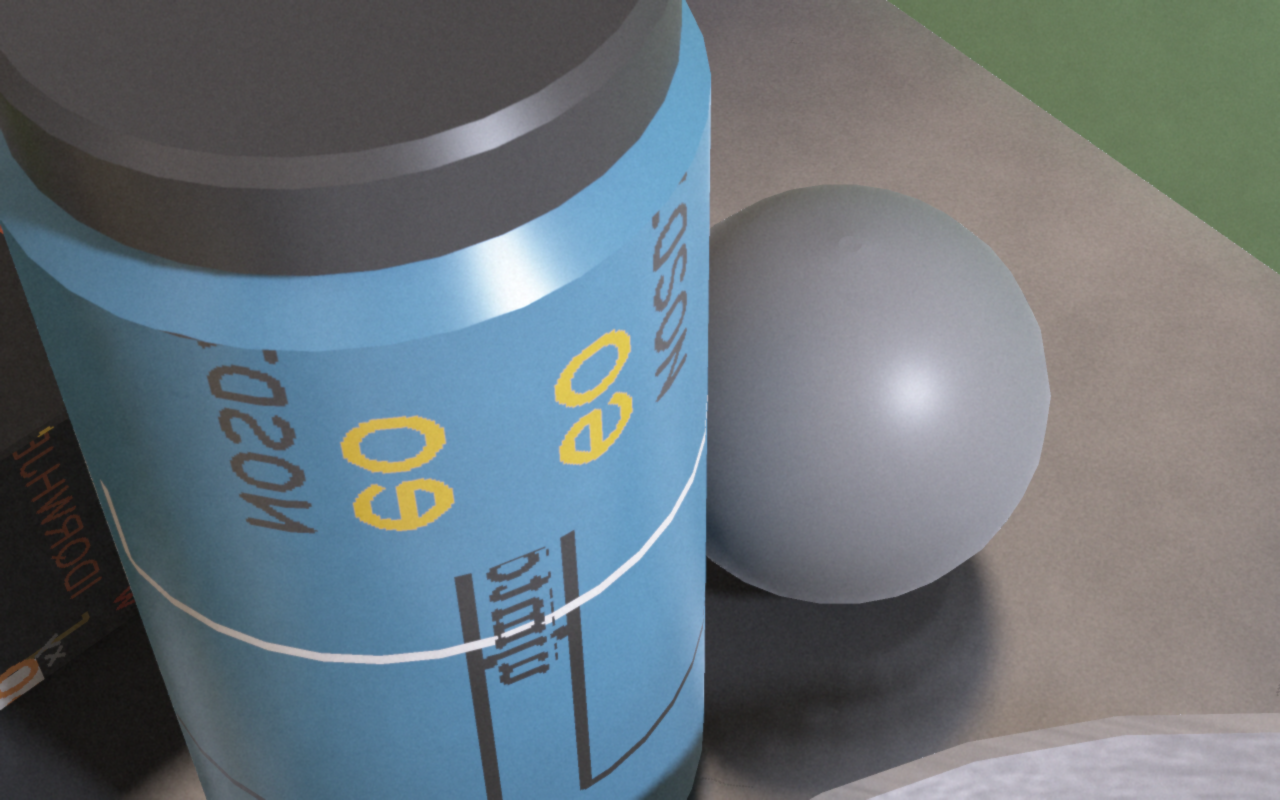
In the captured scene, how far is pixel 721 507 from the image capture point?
0.973ft

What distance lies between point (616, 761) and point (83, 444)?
84 mm

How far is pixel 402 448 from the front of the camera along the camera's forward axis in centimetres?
20.1

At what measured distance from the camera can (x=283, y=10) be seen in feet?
0.628

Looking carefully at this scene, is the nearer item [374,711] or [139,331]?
[139,331]

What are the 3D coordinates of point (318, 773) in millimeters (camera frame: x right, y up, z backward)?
(-41, -47, -250)

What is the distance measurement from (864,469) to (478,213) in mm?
115

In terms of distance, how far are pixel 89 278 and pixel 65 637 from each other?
143 millimetres

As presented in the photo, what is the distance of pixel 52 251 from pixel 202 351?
20 mm

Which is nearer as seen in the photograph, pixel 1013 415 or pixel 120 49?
pixel 120 49

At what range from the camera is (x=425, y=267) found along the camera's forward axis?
0.190 meters

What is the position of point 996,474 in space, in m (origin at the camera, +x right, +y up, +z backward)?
(0.053, -0.011, -0.295)

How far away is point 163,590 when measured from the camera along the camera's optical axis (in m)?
0.235

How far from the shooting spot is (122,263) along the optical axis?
192mm

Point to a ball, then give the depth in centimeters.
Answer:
[863,394], 28.4 centimeters

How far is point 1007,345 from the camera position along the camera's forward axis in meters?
0.295

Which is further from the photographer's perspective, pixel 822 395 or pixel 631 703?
pixel 822 395

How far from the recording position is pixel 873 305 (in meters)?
0.287
